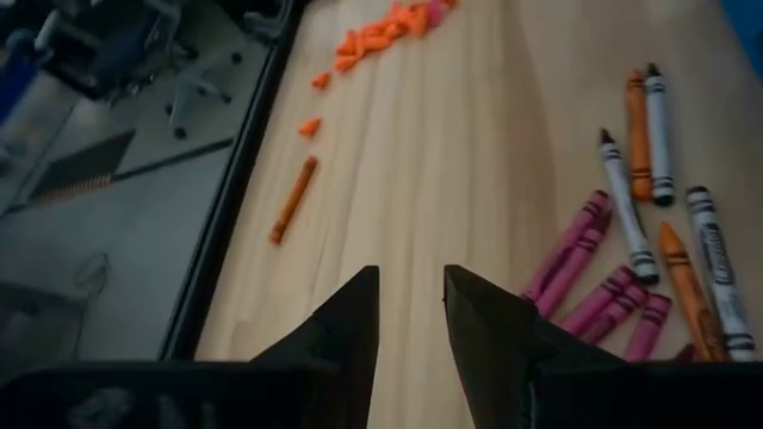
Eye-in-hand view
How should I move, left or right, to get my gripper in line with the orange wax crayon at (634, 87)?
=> right
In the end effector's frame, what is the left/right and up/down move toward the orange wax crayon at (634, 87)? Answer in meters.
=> 0.133 right / 0.051 up
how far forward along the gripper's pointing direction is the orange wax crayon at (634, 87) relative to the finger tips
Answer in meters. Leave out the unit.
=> 0.134
